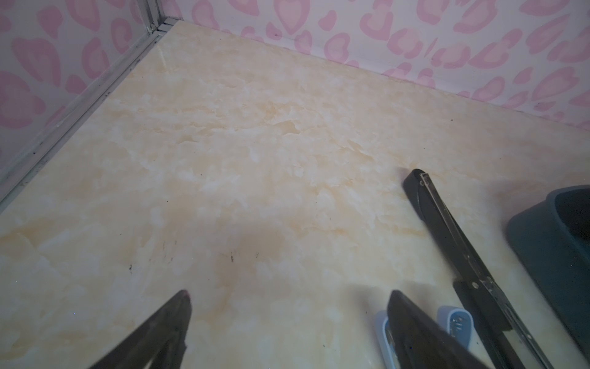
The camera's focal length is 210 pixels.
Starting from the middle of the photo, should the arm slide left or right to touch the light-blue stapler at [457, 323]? right
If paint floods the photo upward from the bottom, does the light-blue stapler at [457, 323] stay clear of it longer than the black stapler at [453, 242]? no
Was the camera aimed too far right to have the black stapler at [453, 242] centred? no
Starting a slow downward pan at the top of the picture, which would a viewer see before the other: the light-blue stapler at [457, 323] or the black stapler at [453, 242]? the black stapler
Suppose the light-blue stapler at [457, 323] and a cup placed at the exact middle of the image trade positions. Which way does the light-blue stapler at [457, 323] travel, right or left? left
